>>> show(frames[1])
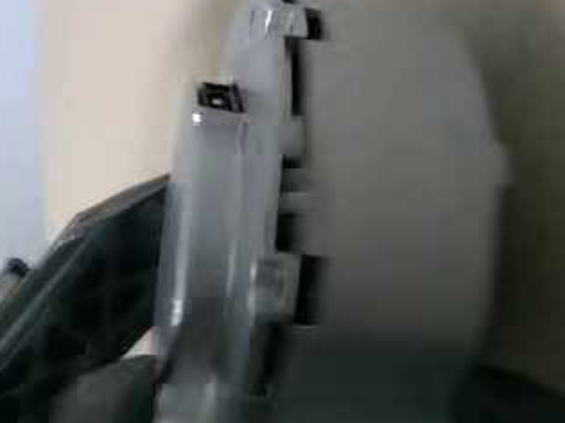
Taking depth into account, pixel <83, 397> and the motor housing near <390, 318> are 36 millimeters apart.
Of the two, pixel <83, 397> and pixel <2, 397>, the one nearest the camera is pixel <83, 397>.
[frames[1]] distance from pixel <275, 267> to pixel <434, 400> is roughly 26 millimeters
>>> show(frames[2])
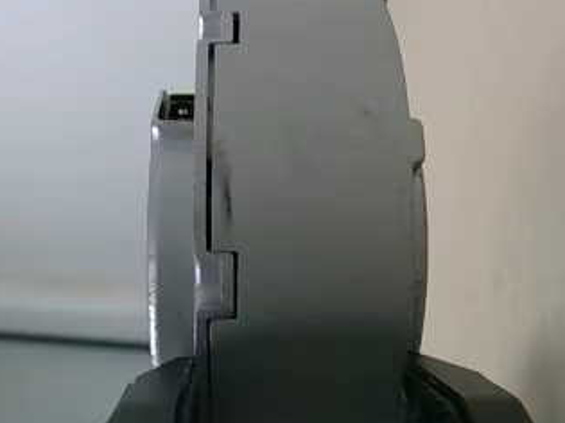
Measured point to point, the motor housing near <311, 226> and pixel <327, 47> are 28 millimeters apart.
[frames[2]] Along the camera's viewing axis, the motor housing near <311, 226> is 89 millimeters out.
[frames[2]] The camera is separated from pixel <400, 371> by 91 millimeters.
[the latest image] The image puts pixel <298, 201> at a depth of 90 millimeters.
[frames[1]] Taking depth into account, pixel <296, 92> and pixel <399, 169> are 15 millimeters apart.
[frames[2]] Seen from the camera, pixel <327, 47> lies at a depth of 102 millimeters.
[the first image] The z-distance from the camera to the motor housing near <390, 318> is 79 millimeters.
